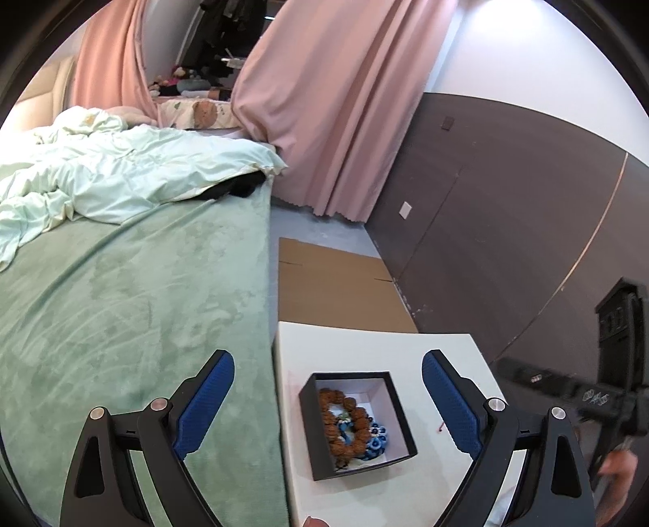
- the flat cardboard sheet near 337,284 distance from viewpoint: 1.26 m
- the white table near 357,345 distance to camera: 0.39 m
- sensor-to-green cover near 122,316 distance: 0.26 m
- real distance the green cover near 122,316 to the white table near 357,345: 0.37 m
- lens-to-black open box near 321,454 distance: 0.21 m
- camera range to the point at 372,142: 1.44 m
